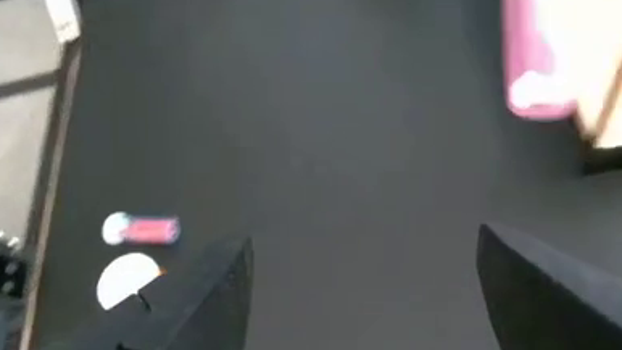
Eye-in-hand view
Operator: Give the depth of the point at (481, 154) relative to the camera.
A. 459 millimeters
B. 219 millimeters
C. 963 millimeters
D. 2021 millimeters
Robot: A.
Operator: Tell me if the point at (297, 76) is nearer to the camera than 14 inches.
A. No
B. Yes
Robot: A.
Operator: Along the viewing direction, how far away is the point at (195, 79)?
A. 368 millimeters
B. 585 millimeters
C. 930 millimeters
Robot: B.
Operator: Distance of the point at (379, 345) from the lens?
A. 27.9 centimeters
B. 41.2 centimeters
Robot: B.
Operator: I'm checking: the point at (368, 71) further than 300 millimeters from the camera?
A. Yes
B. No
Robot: A.
